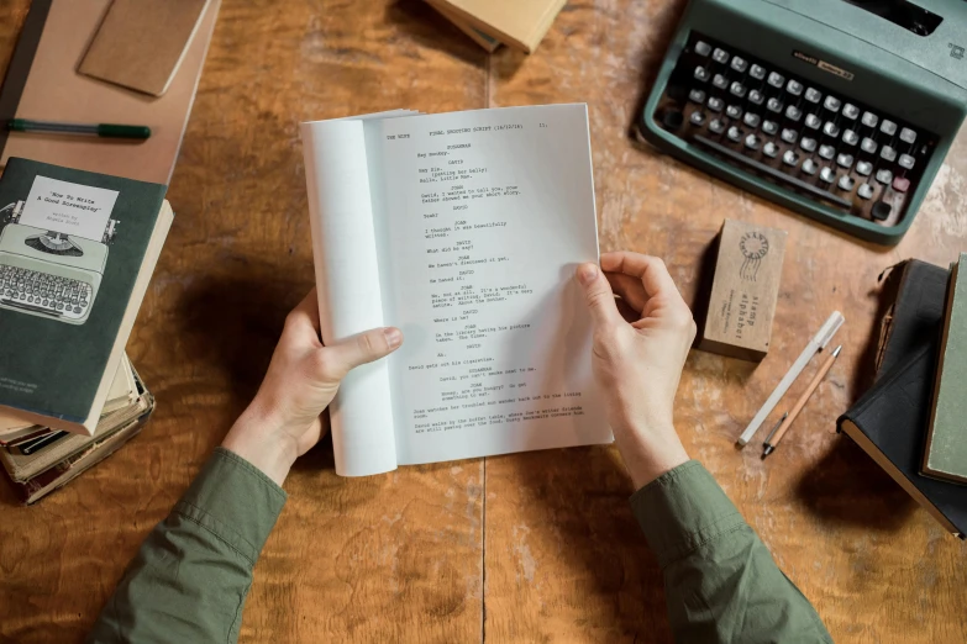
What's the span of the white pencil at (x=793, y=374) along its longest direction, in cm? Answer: 15.1 cm.
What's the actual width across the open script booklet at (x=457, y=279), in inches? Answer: 9.4 in.
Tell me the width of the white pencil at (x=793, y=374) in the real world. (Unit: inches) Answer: 0.4 in.
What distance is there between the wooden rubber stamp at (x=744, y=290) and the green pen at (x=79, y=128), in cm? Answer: 62.2 cm.
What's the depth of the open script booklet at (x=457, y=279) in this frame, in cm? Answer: 94.2 cm.
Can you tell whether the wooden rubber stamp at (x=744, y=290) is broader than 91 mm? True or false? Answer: False.
